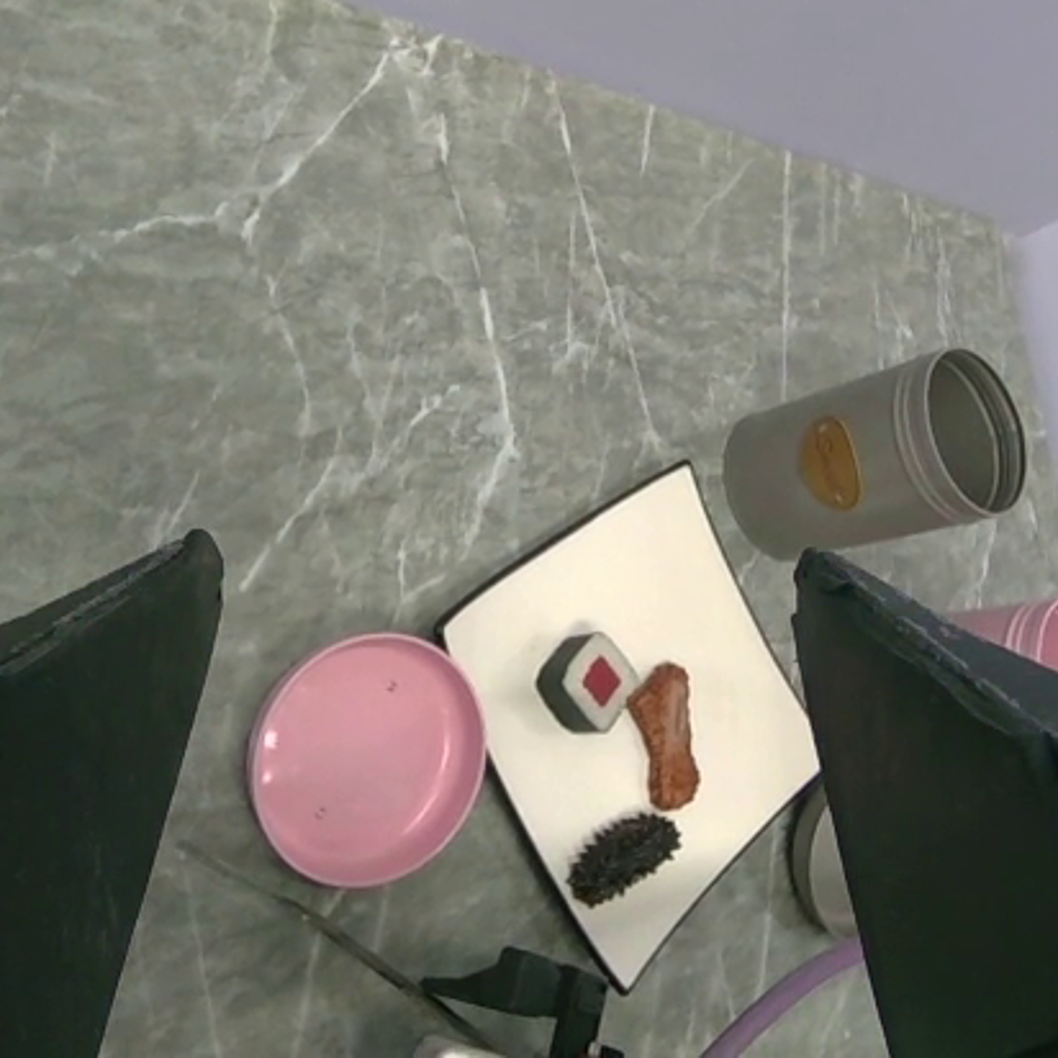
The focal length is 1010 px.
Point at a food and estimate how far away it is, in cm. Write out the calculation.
Location: (658, 704)
Opposite edges: (655, 669), (671, 810)
Size in the image = √((671 − 655)² + (810 − 669)²) = 142 px
True size ≈ 7.7 cm
Depth = focal length × true size / size in the image = 1010 × 7.7 / 142 = 54.8 cm
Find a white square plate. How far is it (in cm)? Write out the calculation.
Location: (640, 576)
Opposite edges: (556, 539), (714, 879)
Size in the image = √((714 − 556)² + (879 − 539)²) = 375 px
True size ≈ 21.3 cm
Depth = focal length × true size / size in the image = 1010 × 21.3 / 375 = 57.4 cm
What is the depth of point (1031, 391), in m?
0.974
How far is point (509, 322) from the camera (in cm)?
59.7
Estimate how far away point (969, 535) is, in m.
0.838
